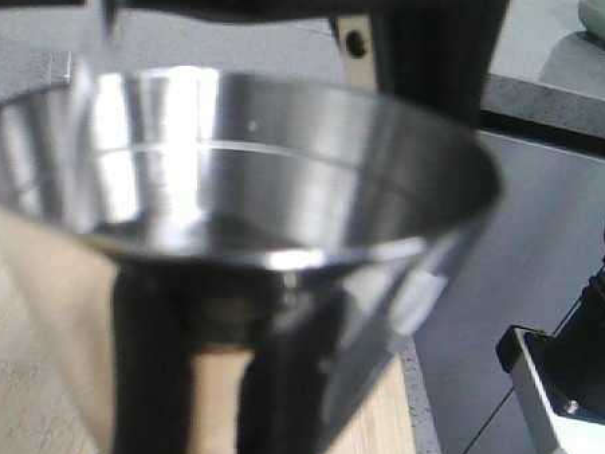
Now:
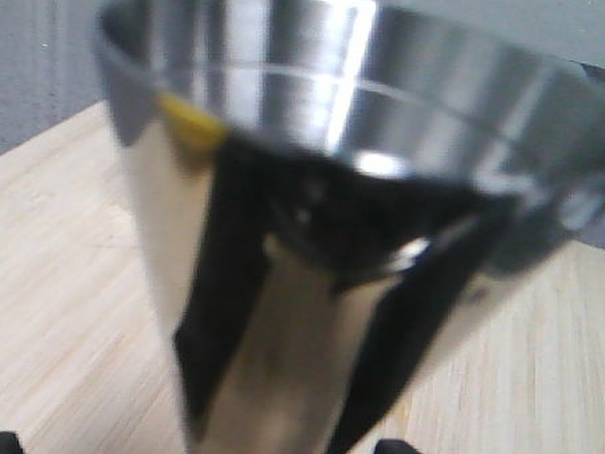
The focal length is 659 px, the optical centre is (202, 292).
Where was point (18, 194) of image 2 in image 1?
out of view
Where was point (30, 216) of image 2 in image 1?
out of view
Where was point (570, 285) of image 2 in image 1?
hidden
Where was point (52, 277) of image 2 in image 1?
out of view
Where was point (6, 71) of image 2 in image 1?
out of view
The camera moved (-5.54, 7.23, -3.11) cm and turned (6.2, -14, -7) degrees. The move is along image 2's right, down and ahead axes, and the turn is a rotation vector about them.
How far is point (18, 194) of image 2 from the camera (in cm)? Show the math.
Match in image 1: out of view, so can't triangulate
Depth by eye ~ 26.2 cm
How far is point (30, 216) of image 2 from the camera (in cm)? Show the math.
Match in image 1: out of view, so can't triangulate
Depth by eye ~ 25.0 cm
